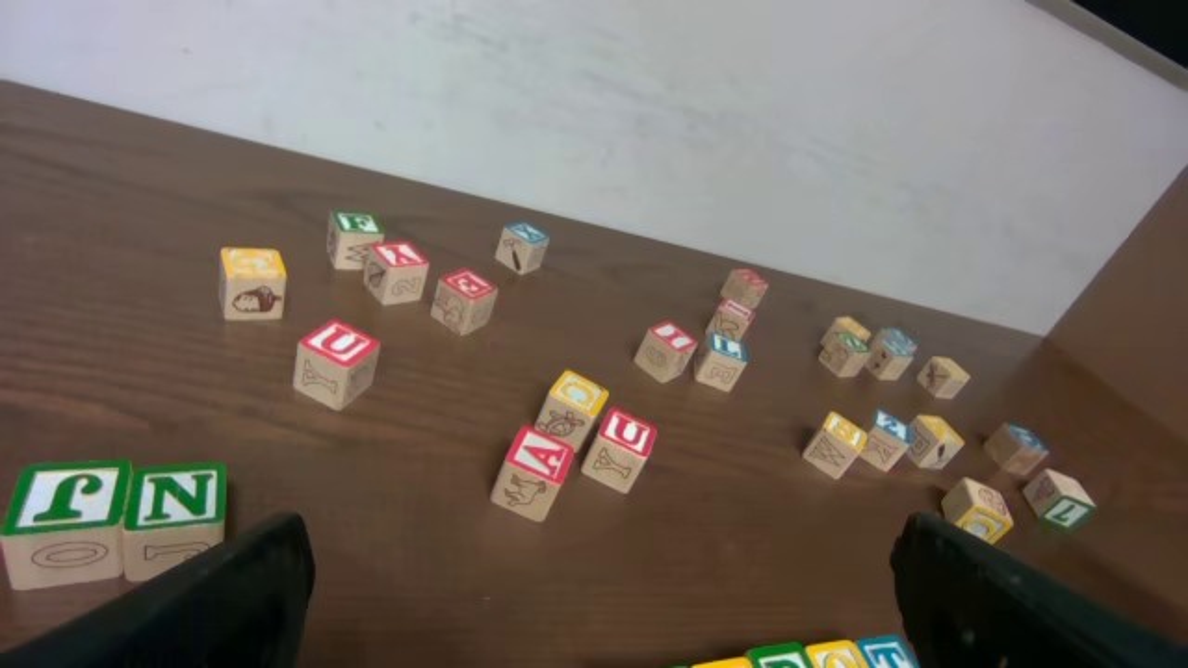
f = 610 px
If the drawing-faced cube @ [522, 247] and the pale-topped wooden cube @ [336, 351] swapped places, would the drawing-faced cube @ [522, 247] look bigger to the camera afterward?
Yes

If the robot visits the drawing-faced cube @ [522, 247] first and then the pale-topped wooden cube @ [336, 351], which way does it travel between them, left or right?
Left

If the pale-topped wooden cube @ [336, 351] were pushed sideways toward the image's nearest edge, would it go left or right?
Left

